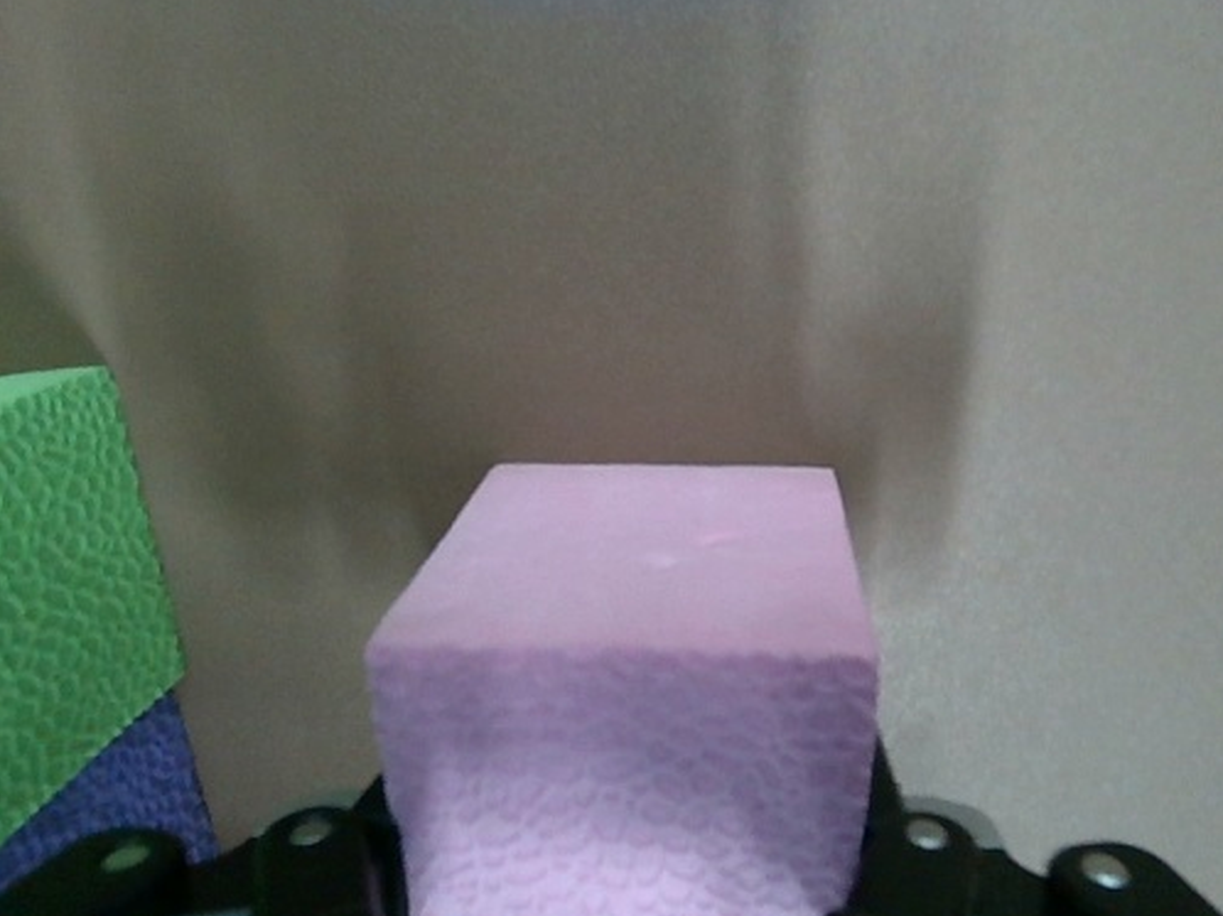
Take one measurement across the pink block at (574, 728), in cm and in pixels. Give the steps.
True size ≈ 6.0 cm
Edge pixels: (376, 728), (875, 728)
Size in pixels = 875 − 376 = 499 px
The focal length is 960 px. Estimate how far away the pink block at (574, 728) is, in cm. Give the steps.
Distance from the camera = focal length × true size ÷ size in pixels = 960 × 6.0 ÷ 499 = 11.5 cm
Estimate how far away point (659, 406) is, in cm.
16.3
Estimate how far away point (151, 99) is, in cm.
15.1
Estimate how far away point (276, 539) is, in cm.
17.3
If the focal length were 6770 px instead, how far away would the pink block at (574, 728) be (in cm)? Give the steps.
Distance from the camera = focal length × true size ÷ size in pixels = 6770 × 6.0 ÷ 499 = 81.4 cm
